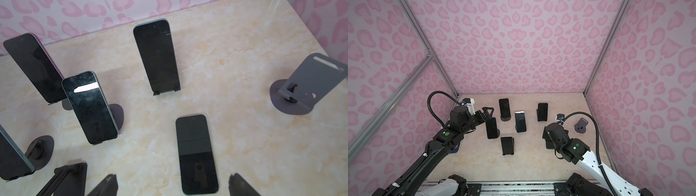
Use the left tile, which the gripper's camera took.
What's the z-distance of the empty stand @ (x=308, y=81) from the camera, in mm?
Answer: 244 mm
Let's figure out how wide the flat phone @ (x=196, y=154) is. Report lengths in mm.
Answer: 69 mm
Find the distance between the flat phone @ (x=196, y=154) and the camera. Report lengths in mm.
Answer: 284 mm
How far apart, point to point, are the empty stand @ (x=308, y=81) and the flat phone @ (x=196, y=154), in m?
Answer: 0.237 m
